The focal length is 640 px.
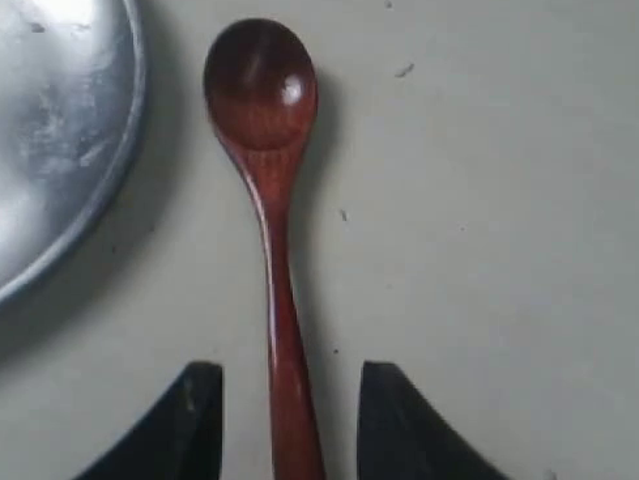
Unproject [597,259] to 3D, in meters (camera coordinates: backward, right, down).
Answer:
(-0.230, 0.097, 0.007)

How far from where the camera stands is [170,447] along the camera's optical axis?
8.4 cm

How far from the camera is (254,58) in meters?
0.225

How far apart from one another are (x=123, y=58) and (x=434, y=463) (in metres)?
0.185

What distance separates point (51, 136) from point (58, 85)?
20mm

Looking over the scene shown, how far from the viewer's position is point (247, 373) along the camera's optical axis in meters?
0.199

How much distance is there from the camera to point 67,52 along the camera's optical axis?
8.91 inches

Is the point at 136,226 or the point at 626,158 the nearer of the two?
the point at 136,226

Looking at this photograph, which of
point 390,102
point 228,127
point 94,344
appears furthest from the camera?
point 390,102

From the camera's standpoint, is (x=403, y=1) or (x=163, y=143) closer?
(x=163, y=143)

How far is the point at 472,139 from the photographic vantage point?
0.242 metres

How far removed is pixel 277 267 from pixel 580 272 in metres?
0.106

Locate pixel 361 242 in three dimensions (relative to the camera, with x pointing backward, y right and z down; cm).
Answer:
(-22.0, 1.4, 0.1)

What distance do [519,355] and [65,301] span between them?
146 mm

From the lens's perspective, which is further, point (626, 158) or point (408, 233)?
point (626, 158)

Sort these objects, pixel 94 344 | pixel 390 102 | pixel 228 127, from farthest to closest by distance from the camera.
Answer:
pixel 390 102 > pixel 228 127 > pixel 94 344

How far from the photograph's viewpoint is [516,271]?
0.735 ft

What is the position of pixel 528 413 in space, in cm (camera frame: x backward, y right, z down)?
(-20.6, 6.5, 5.5)

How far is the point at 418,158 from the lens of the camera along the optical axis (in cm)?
23.6

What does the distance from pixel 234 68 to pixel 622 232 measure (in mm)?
149

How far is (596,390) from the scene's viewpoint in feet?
0.696

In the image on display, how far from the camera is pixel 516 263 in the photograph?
225 millimetres

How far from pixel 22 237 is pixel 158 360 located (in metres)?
0.057
